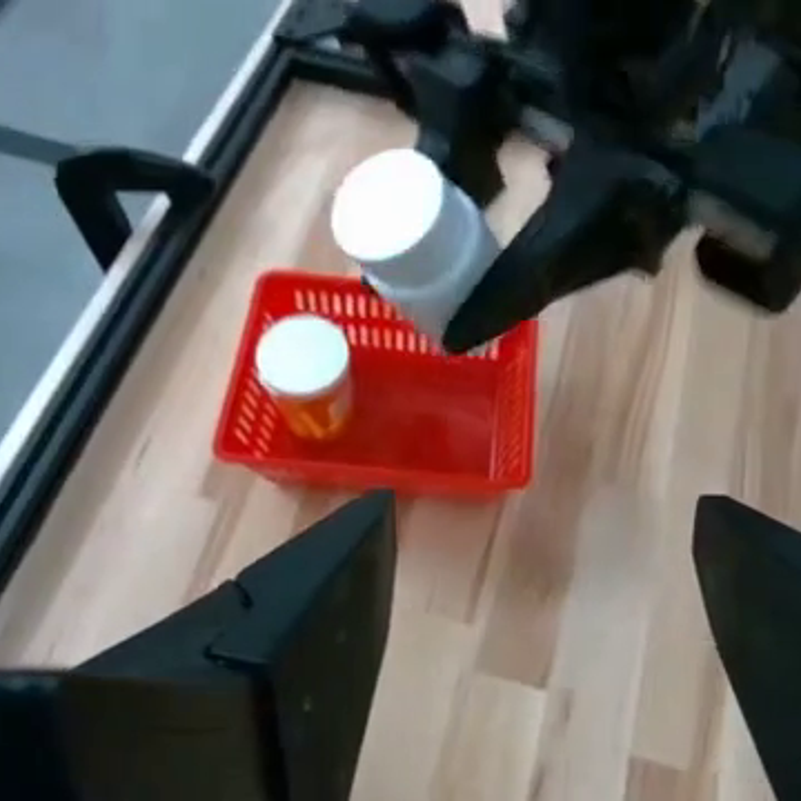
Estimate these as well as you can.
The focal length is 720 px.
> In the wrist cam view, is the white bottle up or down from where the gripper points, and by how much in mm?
33 mm up.
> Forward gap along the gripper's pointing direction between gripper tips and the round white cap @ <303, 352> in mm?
243 mm.
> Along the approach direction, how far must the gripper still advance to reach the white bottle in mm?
106 mm.
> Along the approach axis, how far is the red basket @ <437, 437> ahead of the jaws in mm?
283 mm.
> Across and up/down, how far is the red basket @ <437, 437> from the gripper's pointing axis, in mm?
41 mm left; 101 mm down.
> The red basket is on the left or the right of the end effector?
Left.
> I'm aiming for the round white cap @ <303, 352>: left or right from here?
Left.
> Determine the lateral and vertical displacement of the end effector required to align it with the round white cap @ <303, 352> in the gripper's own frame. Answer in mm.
102 mm left; 40 mm down.
